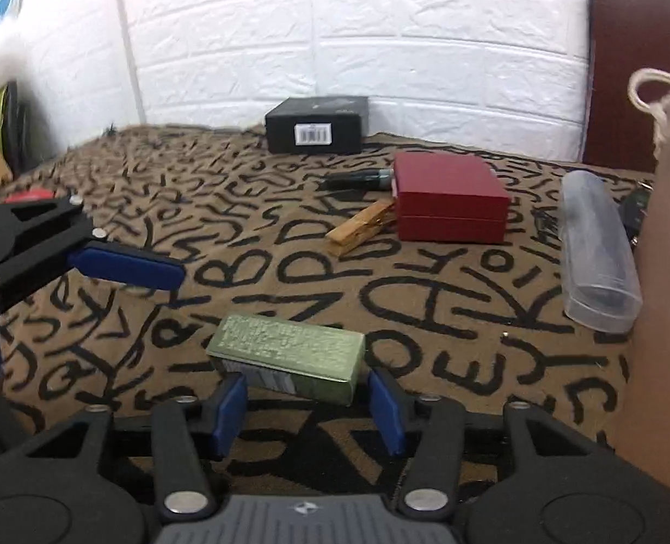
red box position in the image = [449, 199]
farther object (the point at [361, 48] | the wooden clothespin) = point at [361, 48]
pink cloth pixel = No pink cloth visible
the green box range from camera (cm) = 13
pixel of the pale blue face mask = Not in this picture
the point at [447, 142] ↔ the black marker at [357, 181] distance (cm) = 19
